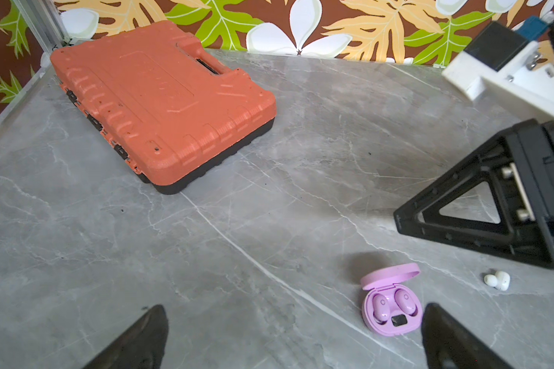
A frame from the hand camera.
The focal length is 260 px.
The orange tool case at pixel 177,110 is the target; the vertical direction the lilac-pink charging case at pixel 382,281 needs to travel in the image is up.
The correct sideways move for the gripper to line up with the lilac-pink charging case at pixel 382,281 is to the right.
direction to move the orange tool case at pixel 177,110 to reach the lilac-pink charging case at pixel 382,281, left or right: right
